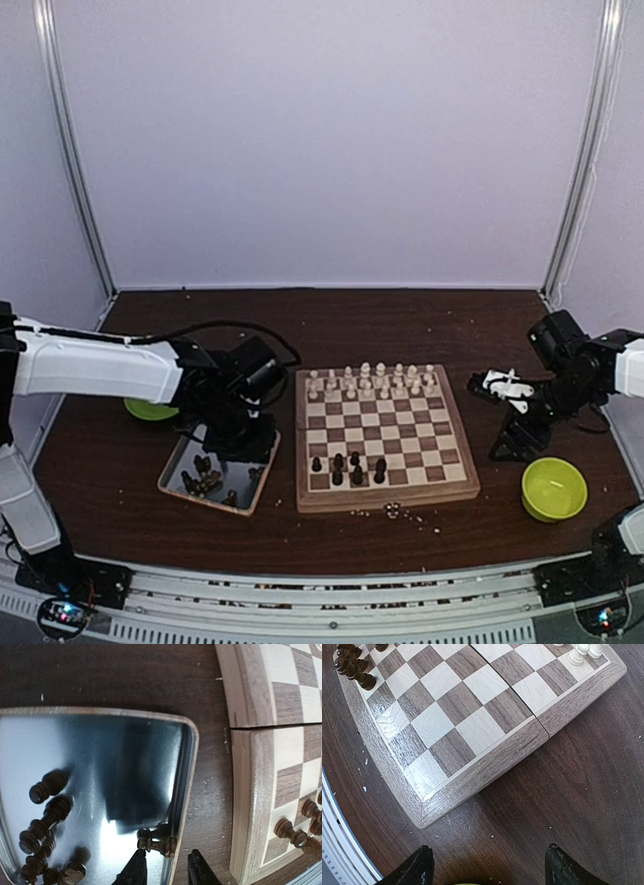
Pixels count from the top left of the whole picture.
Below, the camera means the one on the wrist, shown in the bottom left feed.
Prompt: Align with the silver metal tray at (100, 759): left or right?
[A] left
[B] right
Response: [A]

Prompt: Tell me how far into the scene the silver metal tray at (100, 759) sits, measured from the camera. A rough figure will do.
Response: 4 inches

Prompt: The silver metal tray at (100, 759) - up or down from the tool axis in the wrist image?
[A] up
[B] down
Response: [A]

